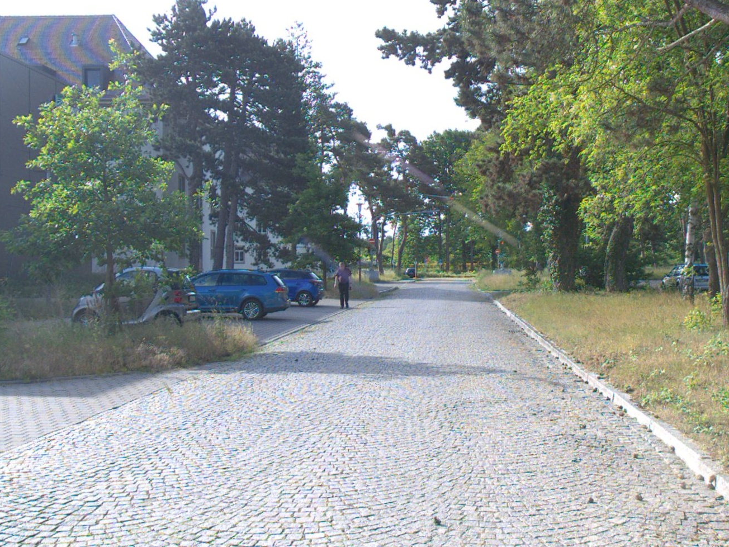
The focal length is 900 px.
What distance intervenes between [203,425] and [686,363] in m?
5.97

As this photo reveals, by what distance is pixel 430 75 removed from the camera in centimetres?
3452

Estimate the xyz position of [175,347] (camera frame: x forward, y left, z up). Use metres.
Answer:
(15.62, 3.19, -1.19)

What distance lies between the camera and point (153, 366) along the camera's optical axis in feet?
47.8

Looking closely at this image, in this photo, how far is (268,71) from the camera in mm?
59931

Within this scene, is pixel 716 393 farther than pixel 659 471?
Yes

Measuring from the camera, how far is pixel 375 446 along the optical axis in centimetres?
779

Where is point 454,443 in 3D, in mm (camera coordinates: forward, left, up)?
(7808, -781, -1404)

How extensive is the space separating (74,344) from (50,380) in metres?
1.86

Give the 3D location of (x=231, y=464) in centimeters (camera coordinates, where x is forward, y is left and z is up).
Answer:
(723, 104, -143)

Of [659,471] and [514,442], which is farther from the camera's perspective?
[514,442]

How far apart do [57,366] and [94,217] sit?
3719 millimetres

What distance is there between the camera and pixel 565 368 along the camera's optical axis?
46.8 feet

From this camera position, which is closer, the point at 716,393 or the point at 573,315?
the point at 716,393

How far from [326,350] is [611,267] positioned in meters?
20.2

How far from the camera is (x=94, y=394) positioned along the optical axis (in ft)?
38.2

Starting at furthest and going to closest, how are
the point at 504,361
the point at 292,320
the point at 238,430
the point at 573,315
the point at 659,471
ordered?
the point at 292,320
the point at 573,315
the point at 504,361
the point at 238,430
the point at 659,471

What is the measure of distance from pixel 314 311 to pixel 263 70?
30832mm

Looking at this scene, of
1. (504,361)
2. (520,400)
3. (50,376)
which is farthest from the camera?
(504,361)

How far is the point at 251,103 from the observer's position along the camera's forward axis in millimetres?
55554

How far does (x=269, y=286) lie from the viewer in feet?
92.8

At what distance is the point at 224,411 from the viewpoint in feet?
32.3

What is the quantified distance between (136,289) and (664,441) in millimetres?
12898
